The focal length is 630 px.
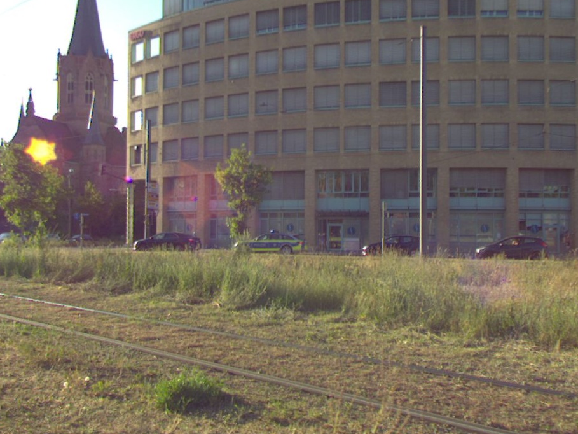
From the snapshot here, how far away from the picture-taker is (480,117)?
5206 centimetres

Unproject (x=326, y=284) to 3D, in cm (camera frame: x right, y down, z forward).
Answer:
(72, 127, 1231)

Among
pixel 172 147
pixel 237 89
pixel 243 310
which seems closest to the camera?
pixel 243 310

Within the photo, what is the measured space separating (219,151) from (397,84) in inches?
665

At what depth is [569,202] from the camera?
174 ft

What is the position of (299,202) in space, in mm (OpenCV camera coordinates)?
(827, -1221, 55290)

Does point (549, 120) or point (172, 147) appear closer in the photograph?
point (549, 120)

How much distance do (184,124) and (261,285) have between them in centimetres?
5065

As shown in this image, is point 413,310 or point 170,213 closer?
point 413,310

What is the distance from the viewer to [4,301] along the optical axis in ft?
39.9

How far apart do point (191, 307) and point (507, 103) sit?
153 ft

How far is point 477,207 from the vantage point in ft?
172

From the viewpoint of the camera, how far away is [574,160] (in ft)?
172

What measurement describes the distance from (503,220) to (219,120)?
26.1 m

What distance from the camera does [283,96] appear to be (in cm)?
5542

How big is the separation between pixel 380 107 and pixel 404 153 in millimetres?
4214

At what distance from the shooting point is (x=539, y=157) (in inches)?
2051

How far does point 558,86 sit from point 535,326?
4928 cm

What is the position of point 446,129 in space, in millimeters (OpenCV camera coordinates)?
(12757, -6931, 52212)

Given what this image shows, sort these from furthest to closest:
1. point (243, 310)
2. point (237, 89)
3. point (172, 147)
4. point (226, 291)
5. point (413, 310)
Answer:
point (172, 147)
point (237, 89)
point (226, 291)
point (243, 310)
point (413, 310)

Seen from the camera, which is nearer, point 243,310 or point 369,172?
point 243,310

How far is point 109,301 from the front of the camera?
489 inches

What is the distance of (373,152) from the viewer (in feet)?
174
